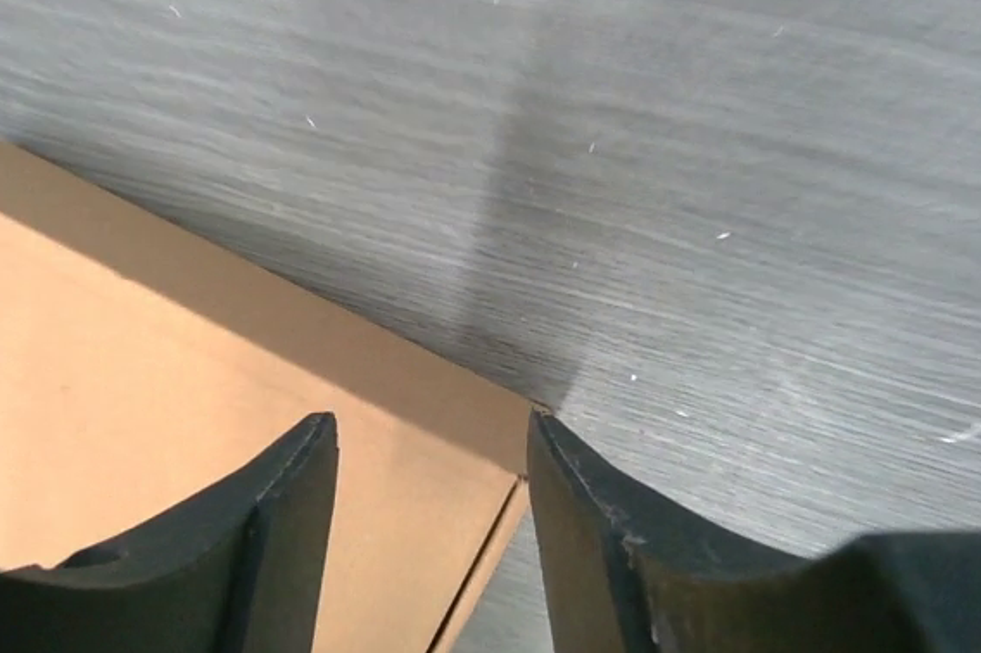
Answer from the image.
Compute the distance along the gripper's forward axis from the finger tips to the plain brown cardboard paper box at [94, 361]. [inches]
Approximately 2.3 inches
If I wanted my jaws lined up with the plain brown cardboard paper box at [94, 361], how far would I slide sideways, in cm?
Left by 11.3 centimetres
